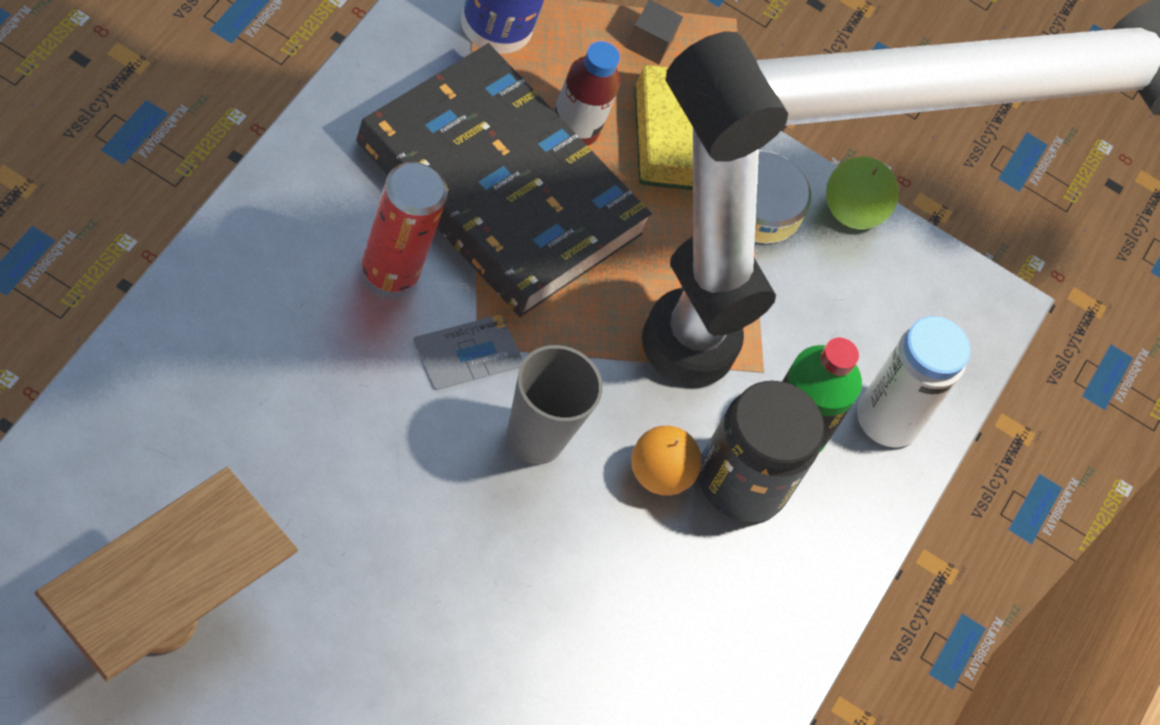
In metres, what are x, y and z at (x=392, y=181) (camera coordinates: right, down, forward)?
(-0.157, -0.151, 2.218)

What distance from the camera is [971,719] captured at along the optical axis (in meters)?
2.815

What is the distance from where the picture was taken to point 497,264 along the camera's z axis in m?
2.320

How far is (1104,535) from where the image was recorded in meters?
2.691

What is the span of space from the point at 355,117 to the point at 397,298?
0.633 feet

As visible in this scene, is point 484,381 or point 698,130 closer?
point 698,130

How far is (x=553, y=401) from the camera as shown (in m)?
2.272

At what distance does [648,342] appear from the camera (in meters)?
2.333

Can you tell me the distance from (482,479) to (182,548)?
303 mm

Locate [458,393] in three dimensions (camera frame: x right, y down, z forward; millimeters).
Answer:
(-105, 27, 2287)

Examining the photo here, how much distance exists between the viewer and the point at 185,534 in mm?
2059

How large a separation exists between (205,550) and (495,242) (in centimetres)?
43.0

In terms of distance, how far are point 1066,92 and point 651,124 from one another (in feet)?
1.501

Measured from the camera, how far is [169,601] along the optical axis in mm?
2028

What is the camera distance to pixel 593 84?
2373mm

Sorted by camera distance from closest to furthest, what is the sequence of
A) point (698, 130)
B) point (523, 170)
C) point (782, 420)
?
point (698, 130), point (782, 420), point (523, 170)

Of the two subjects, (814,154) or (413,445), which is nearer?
(413,445)
